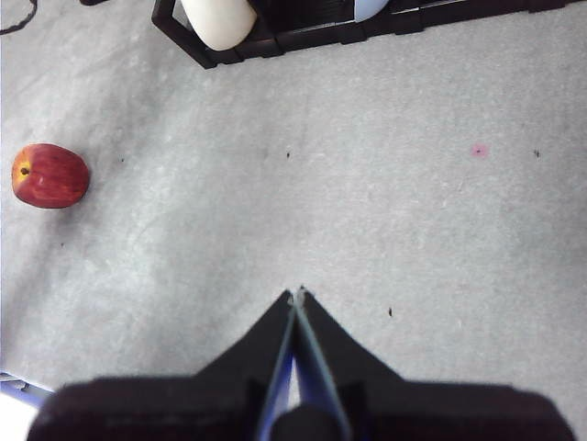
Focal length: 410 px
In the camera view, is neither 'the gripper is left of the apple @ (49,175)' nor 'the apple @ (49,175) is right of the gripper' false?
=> No.
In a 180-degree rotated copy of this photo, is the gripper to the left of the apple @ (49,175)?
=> Yes.
